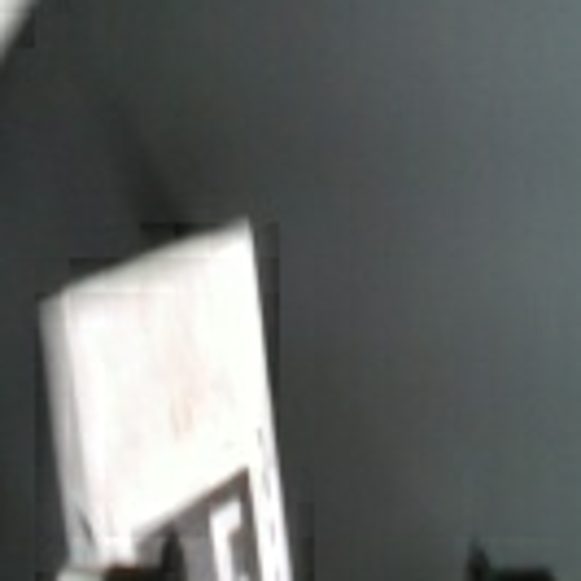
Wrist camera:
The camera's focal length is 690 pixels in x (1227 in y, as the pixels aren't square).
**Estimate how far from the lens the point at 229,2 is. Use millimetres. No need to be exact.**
~135 millimetres

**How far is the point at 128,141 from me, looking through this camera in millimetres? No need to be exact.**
~138 millimetres

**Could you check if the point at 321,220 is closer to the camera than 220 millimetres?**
Yes

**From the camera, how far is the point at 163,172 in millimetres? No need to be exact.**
~140 millimetres

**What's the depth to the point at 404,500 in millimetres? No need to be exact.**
~160 millimetres

